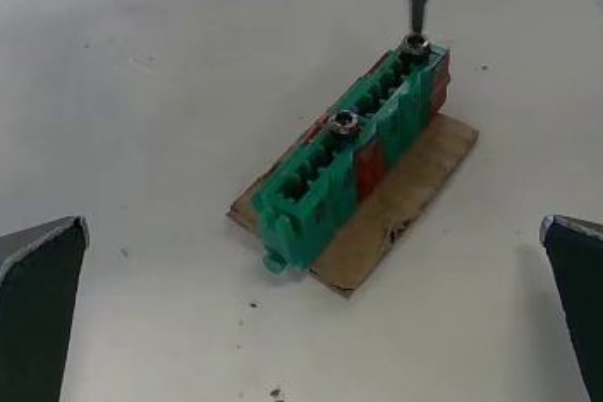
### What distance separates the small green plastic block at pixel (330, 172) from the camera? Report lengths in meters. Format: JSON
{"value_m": 0.108}

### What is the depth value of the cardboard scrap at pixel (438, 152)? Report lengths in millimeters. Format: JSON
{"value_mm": 126}

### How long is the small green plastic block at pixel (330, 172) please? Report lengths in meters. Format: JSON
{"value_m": 0.048}

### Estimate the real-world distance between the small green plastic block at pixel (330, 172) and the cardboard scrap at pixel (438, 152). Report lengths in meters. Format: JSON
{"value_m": 0.029}

